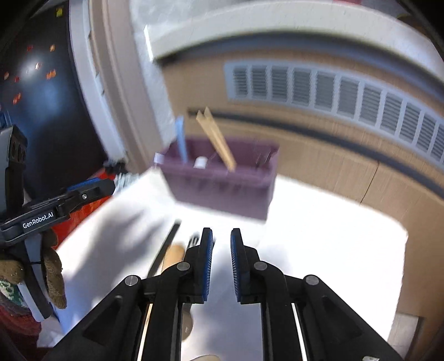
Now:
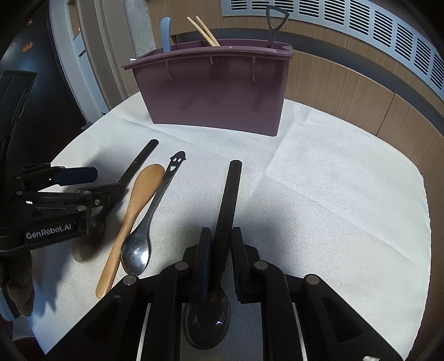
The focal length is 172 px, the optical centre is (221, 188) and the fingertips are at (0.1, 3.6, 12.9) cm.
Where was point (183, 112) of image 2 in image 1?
[198, 196]
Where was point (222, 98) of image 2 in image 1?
[226, 195]
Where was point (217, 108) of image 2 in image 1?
[222, 198]
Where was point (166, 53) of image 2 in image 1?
[184, 164]
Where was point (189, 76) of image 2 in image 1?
[201, 179]
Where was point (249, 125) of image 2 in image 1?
[246, 212]
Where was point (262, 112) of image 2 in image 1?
[254, 209]
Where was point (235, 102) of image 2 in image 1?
[235, 199]
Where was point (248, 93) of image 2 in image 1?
[243, 198]
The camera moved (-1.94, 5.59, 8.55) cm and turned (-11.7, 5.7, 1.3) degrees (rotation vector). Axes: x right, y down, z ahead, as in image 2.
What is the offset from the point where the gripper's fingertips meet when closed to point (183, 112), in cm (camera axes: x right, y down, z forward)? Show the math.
Match in image 1: (198, 196)
Lens distortion: too large to triangulate
Estimated depth ~ 19.7 cm
Right of the camera ~ -4.7 cm
Down from the camera ~ -9.6 cm
From the fingertips = (right, down, depth) - fingertips = (-4.7, -9.6, 19.7) - (0.1, 3.6, 12.9) = (-4.8, -13.2, 6.8) cm
If I closed now, would that point be between the fingertips? no
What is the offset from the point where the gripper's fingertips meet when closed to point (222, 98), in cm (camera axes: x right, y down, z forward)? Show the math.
Match in image 1: (226, 195)
Lens distortion: too large to triangulate
Estimated depth ~ 16.5 cm
Right of the camera ~ 0.2 cm
Down from the camera ~ -9.7 cm
From the fingertips = (right, down, depth) - fingertips = (0.2, -9.7, 16.5) - (0.1, 3.6, 12.9) = (0.1, -13.3, 3.6) cm
If I closed now, would that point be between the fingertips? no
